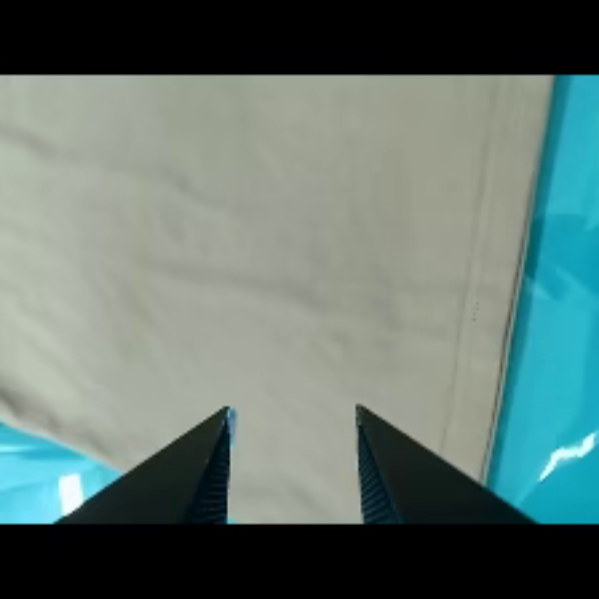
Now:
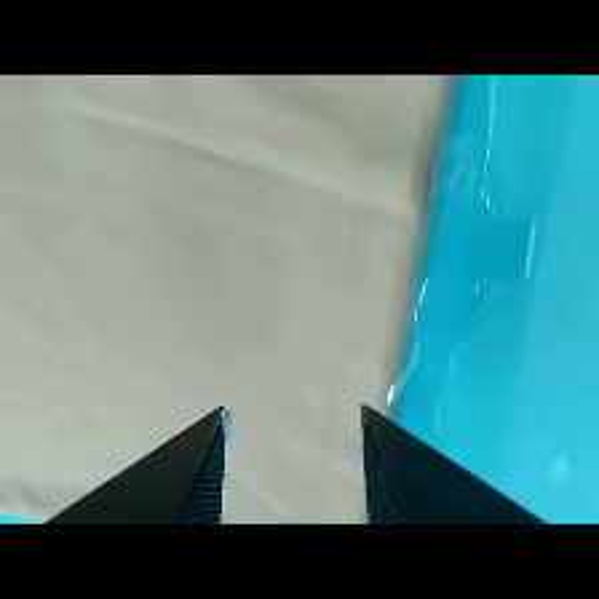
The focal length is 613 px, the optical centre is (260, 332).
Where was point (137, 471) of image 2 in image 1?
on the gripper
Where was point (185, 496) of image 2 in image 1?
on the gripper
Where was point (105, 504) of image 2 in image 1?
on the gripper
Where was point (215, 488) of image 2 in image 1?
on the gripper
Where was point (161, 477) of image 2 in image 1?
on the gripper
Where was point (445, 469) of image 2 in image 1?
on the gripper
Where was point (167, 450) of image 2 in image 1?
on the gripper
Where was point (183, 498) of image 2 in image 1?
on the gripper
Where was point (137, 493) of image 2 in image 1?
on the gripper
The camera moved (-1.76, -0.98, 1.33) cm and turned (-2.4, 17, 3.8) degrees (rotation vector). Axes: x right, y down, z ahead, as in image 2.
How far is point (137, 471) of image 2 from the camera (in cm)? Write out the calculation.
Match in image 1: it moves with the camera, so can't triangulate
Depth ≈ 12.2 cm
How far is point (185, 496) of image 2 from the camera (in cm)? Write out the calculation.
Match in image 1: it moves with the camera, so can't triangulate
Depth ≈ 12.3 cm
